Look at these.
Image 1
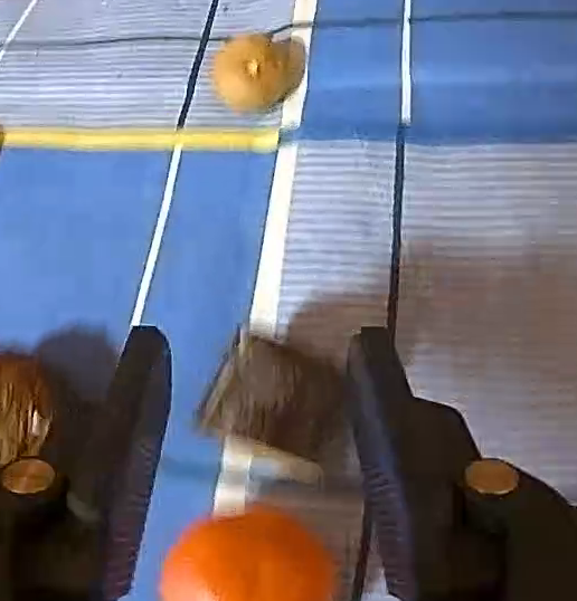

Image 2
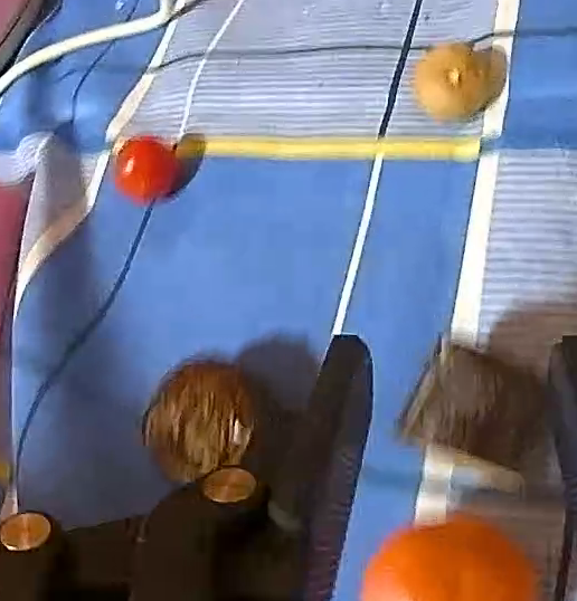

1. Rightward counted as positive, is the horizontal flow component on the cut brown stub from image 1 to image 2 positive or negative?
Positive.
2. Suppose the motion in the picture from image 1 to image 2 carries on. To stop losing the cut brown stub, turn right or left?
Right.
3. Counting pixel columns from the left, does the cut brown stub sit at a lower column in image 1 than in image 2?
Yes.
